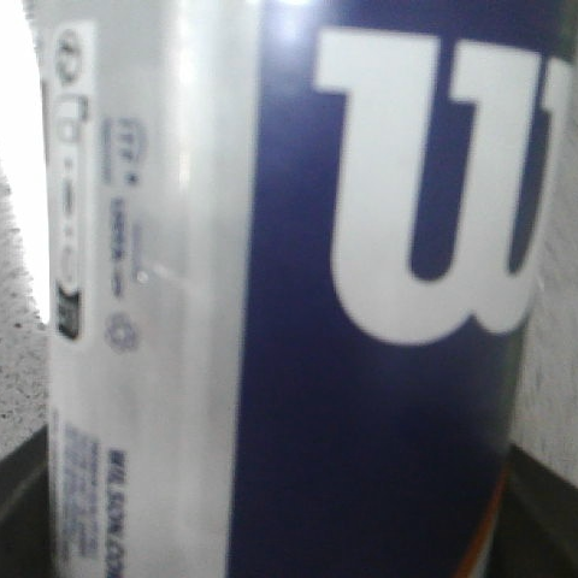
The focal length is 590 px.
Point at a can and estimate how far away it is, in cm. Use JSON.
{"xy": [301, 187], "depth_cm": 6.2}
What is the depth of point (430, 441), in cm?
7.3
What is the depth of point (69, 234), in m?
0.07
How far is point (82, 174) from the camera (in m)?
0.07
